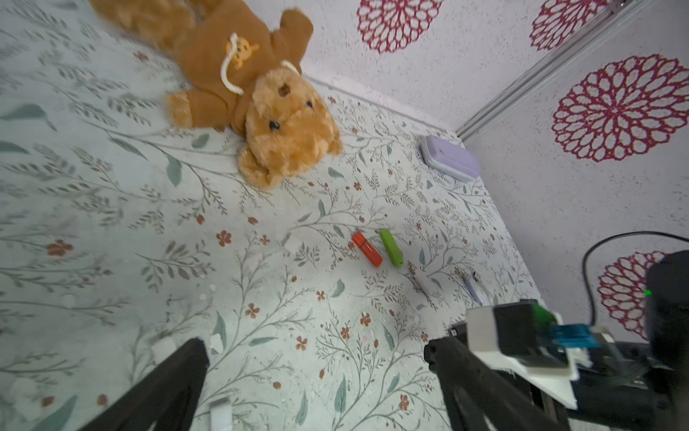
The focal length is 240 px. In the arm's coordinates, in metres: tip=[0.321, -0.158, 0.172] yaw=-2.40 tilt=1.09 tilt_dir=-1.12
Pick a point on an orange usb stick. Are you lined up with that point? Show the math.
Orange usb stick: at (360, 240)
Where the gripper would land, going straight down: (239, 363)
Gap right in the picture: about 0.146 m
Gap up in the picture: about 0.149 m
Picture right, in the arm's axes = (cos(yaw), sin(yaw)) = (cos(-2.40), sin(-2.40)) = (-0.737, -0.675)
Picture up, in the arm's axes = (-sin(yaw), cos(yaw)) = (0.675, -0.737)
Move = gap right * picture right + gap up * picture up = 0.146 * (-0.737, -0.675) + 0.149 * (0.675, -0.737) = (-0.007, -0.208) m
Target = tip + move = (0.321, -0.158) + (-0.007, -0.208) = (0.314, -0.366) m
Distance to move = sqrt((-0.007)^2 + (-0.208)^2) = 0.208 m
Lined up (within 0.02 m)? 0.208 >= 0.02, so no
